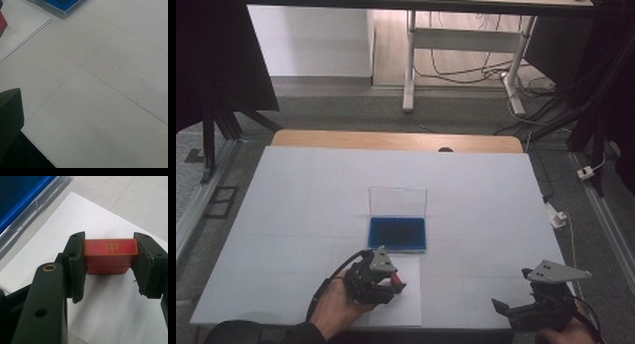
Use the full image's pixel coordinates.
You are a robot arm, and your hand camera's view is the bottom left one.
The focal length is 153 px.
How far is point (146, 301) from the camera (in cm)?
12.2
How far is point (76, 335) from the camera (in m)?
0.110
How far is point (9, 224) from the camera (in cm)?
12.3
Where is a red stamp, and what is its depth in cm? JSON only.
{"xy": [110, 256], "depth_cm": 8.0}
